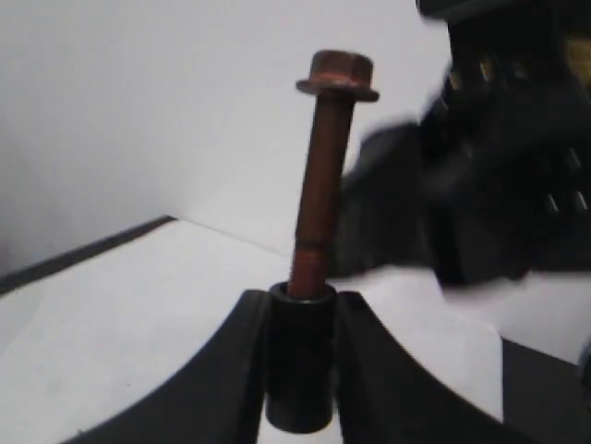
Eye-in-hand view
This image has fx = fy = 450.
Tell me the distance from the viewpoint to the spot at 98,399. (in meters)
Roughly 0.415 m.
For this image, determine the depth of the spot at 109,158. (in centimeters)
Estimated at 72.7 cm.
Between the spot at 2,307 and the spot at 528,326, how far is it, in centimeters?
Somewhere around 61.2 cm.
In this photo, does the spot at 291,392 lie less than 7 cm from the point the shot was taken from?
No.
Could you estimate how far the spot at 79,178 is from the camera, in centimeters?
It's 77.0 cm away.
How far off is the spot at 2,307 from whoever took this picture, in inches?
The depth is 20.1 in.
